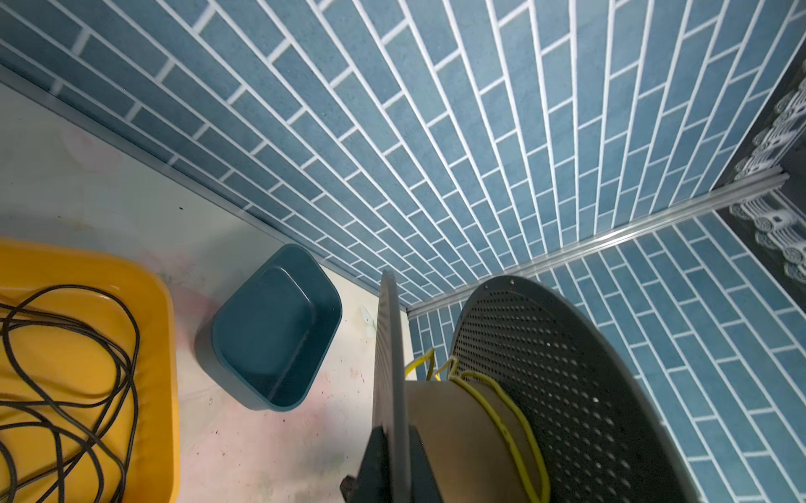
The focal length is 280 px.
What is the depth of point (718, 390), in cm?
57.9
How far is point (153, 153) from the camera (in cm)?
42.3
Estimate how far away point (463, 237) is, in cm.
70.2
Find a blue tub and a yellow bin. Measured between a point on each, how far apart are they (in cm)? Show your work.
Blue tub: at (264, 341), depth ≈ 45.3 cm
Yellow bin: at (65, 362), depth ≈ 26.5 cm
Gap in the image plane ≈ 10.6 cm
Depth gap = 45.3 − 26.5 = 18.8 cm
Total distance = √(gap in the image plane² + depth gap²) = √(10.6² + 18.8²) = 21.6 cm
